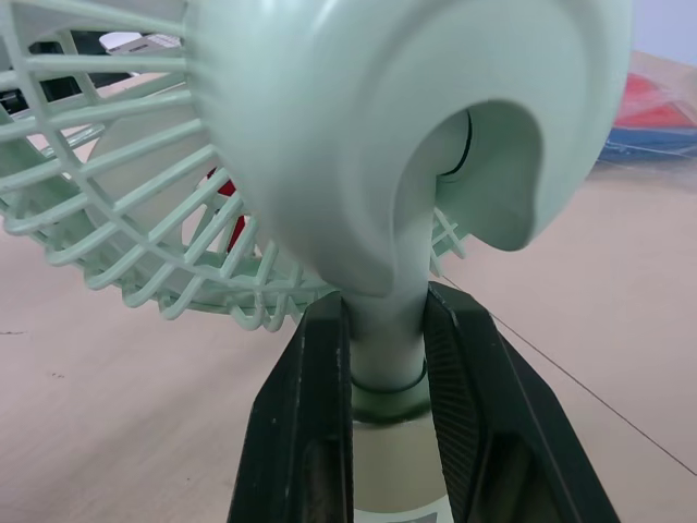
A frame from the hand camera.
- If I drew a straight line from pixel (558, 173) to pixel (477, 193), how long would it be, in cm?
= 1.2
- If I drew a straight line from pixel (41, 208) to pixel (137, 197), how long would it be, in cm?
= 1.7
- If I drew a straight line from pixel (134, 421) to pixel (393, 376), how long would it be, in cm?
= 17.8
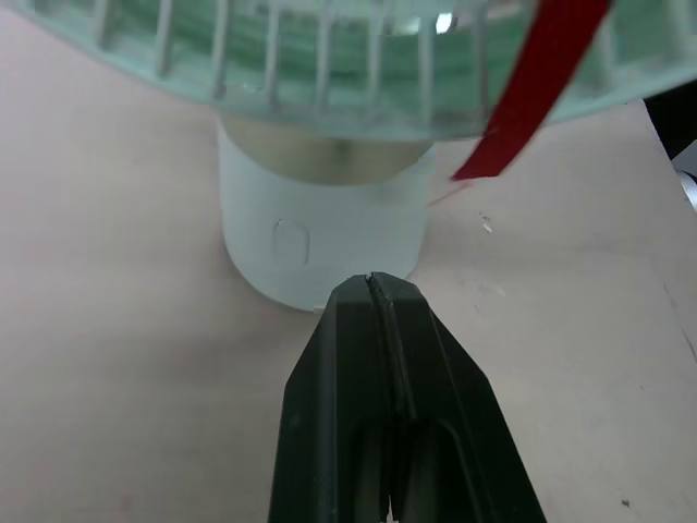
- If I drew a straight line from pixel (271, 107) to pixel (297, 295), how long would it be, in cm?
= 8.0
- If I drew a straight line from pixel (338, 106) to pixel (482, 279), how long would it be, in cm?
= 10.9
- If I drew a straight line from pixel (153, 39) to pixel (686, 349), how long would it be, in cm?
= 19.5
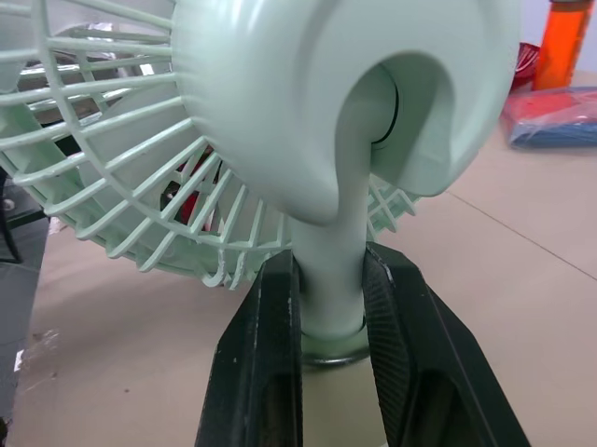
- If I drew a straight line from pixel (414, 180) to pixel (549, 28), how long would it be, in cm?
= 52.0
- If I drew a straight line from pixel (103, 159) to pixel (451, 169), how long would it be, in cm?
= 6.4
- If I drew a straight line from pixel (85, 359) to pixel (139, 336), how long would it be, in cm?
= 3.9
